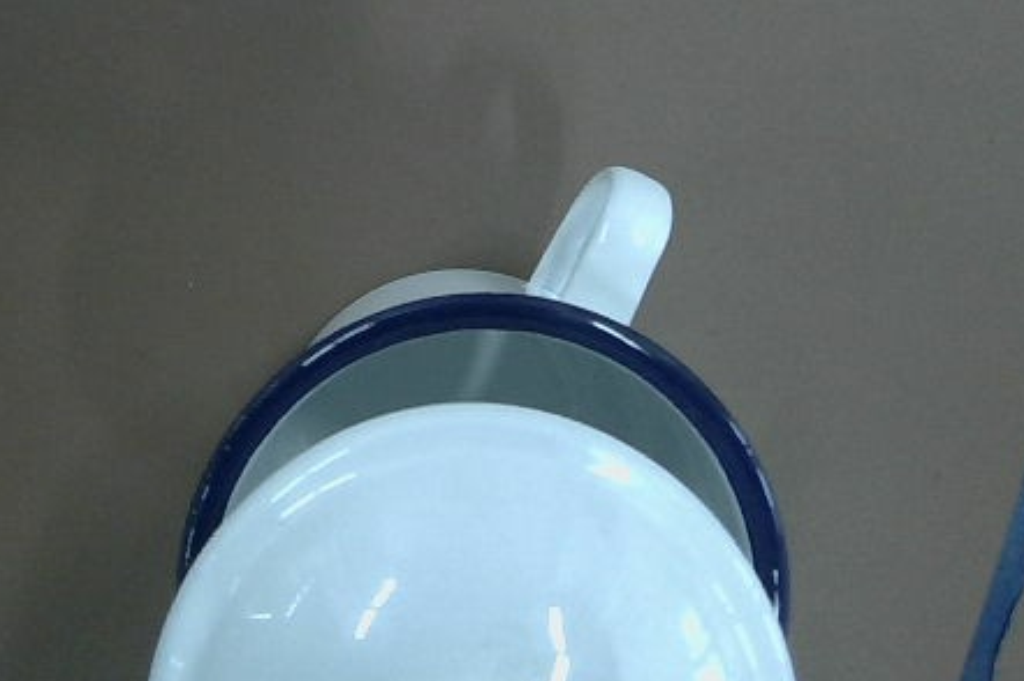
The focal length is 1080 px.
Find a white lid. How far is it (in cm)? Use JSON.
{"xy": [478, 564], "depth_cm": 15.3}
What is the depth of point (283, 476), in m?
0.16
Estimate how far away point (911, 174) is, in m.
0.29
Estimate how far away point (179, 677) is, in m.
0.16
